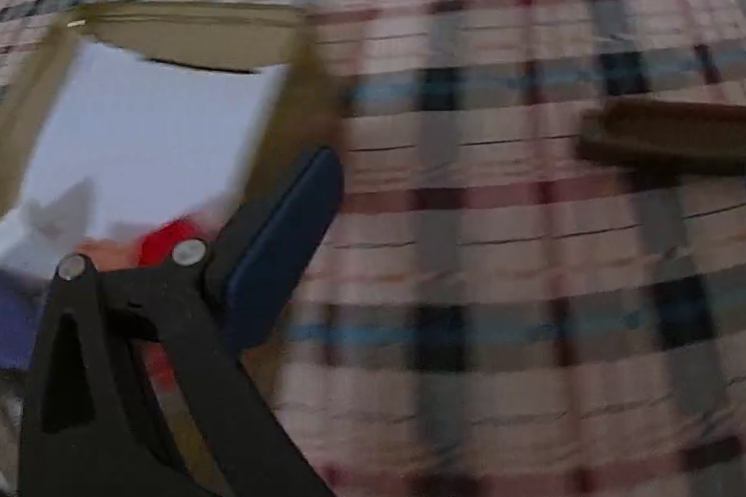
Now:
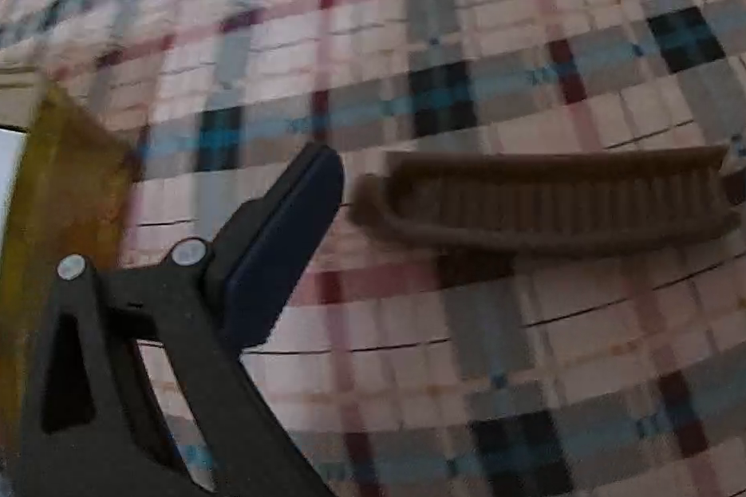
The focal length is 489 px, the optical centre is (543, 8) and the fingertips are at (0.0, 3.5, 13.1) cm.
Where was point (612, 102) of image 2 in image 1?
[736, 85]
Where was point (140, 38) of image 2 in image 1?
[337, 9]
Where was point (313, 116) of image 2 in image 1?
[527, 77]
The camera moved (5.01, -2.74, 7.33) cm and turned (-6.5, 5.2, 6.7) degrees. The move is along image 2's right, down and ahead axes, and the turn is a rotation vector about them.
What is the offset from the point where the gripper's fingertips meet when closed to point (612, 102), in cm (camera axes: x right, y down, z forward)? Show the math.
Match in image 1: (736, 85)
Lens distortion: small
Without the rotation = (736, 85) rotated by (6.5, -5.2, -6.7) degrees = (689, 8)
Disparity in y = 8 - 102 = -94 px
Pixels from centre = 8 - 8 = 0 px
Depth = (focal length * move down - pixels from centre * move ahead) / disparity = (489 * (-2.74) - 0 * 7.33) / (-94) = (-1339.86 - 0) / (-94) = -1339.86 / (-94) = 14.3 cm
Right of the camera = (x - centre x) * depth / focal length = (612 - 543) * 14.3 / 489 = 2.0 cm
Down from the camera = (y - centre y) * depth / focal length = (102 - 8) * 14.3 / 489 = 2.7 cm
Offset = (right, down, depth) - fingertips = (2.0, 2.7, 14.3) - (0.0, 3.5, 13.1) = (2.0, -0.8, 1.2) cm
Is that point where the fingertips would close? maybe
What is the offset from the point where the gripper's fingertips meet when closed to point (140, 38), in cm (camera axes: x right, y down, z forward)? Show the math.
Match in image 1: (337, 9)
Lens distortion: too large to triangulate
Estimated depth: about 16.9 cm
Right of the camera: about -18.7 cm
Down from the camera: about 1.4 cm
Offset = (right, down, depth) - fingertips = (-18.7, 1.4, 16.9) - (0.0, 3.5, 13.1) = (-18.7, -2.1, 3.8) cm
Is that point where the fingertips would close? no
